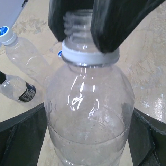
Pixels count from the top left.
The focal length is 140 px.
**Question:** if the hand moves 6.1 centimetres straight ahead, does it still fall short of the black-capped bottle at pixel (13, 88)
a: Yes
b: No
**Answer:** a

**Question:** Forward gap along the gripper's axis between gripper tips and the blue-capped bottle at pixel (23, 52)?
a: 16.4 centimetres
b: 33.4 centimetres
c: 68.0 centimetres
d: 138.5 centimetres
**Answer:** a

**Question:** Tell me whether the blue-capped bottle at pixel (23, 52) sits left of the fingers.
a: No
b: Yes
**Answer:** b

